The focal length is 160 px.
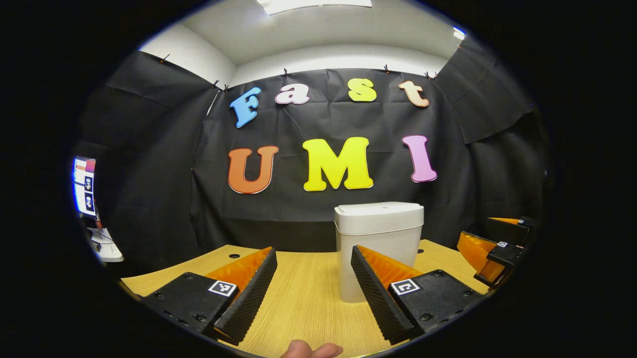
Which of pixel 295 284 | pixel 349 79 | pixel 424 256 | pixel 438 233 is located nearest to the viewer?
pixel 295 284

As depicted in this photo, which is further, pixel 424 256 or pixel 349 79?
pixel 349 79

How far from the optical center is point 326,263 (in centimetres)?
52.9

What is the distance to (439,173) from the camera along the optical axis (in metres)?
0.67

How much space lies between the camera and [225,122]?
0.83 meters

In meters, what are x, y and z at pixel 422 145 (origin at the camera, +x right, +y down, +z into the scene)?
(0.585, -0.231, 0.714)

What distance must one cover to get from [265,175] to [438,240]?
3.306ft

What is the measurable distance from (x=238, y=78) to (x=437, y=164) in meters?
1.57

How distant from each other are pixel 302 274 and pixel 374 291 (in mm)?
460

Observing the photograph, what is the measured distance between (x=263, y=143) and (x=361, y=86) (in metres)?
0.72

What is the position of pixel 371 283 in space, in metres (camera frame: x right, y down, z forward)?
(0.038, 0.079, 0.083)

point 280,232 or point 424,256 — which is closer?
point 424,256

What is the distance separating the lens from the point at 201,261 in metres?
0.41

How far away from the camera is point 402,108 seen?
0.75 meters

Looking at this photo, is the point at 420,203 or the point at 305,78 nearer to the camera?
the point at 420,203

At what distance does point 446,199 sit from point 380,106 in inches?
27.49

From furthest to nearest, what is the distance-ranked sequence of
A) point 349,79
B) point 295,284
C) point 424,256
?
point 349,79 → point 424,256 → point 295,284

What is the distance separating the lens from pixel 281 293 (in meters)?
0.32

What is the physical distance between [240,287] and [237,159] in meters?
0.84

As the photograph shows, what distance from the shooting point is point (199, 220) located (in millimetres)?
697

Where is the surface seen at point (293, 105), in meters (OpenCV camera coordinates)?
(-0.130, -0.503, 0.809)

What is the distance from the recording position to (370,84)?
0.79 meters

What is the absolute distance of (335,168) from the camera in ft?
2.47
